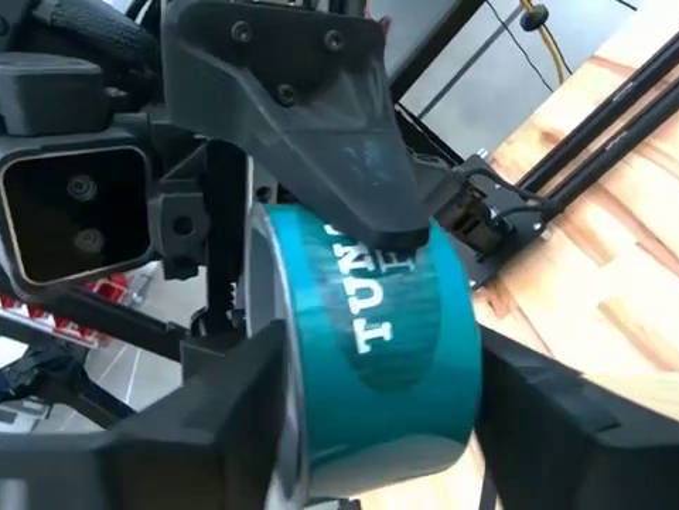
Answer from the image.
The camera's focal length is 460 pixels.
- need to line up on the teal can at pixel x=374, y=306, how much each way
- 0.3 centimetres to the left and 1.9 centimetres up
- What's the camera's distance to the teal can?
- about 8.2 centimetres
